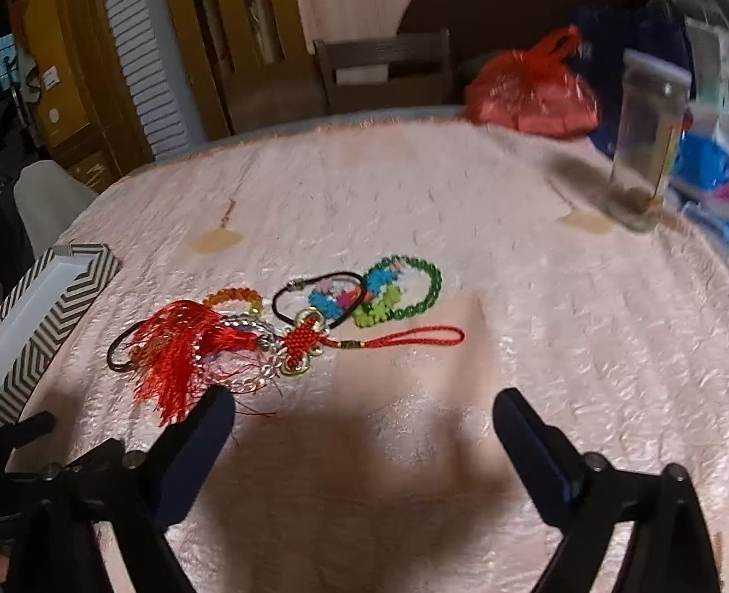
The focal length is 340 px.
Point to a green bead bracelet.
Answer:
(420, 278)

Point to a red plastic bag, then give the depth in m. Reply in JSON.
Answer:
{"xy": [535, 92], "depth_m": 0.383}

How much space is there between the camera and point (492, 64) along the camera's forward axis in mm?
427

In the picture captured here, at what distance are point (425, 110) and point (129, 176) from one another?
68.2 centimetres

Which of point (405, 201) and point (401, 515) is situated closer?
point (401, 515)

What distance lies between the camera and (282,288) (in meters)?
0.26

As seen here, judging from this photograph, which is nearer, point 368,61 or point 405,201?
point 405,201

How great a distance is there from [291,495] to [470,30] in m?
1.22

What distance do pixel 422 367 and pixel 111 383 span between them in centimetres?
24.2

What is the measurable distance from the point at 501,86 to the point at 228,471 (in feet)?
1.91

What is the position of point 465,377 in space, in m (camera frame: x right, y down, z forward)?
(0.058, 0.047, 0.183)

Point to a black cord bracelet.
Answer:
[322, 294]

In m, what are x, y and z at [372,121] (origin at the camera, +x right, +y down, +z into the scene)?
(0.015, -0.302, 0.524)

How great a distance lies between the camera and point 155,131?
3.259 feet

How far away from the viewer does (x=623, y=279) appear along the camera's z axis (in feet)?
0.70

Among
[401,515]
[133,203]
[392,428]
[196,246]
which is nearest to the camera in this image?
[401,515]

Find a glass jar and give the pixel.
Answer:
(644, 152)

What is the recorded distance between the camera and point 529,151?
14.78 inches

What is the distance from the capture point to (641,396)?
148 mm

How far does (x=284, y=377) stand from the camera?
0.20 meters

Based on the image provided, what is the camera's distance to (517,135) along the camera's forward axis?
40.6 cm

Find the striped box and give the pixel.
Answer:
(43, 327)

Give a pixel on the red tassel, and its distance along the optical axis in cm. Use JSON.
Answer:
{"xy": [180, 349], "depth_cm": 21.0}
